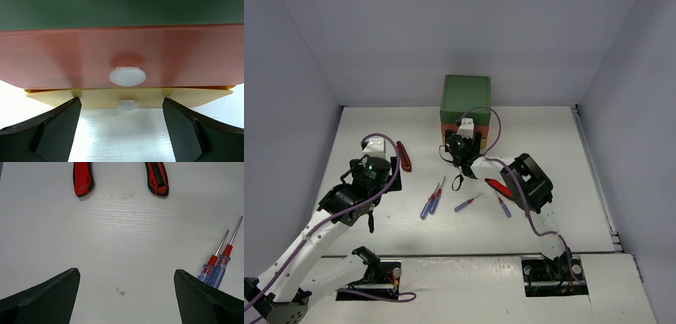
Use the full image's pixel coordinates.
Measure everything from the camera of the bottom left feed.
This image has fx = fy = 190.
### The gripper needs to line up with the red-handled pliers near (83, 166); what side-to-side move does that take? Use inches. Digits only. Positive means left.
3.7

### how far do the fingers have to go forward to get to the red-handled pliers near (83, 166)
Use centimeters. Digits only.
28.2

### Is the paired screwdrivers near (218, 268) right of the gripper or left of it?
right

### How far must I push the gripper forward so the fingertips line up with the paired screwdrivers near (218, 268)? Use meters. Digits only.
0.113

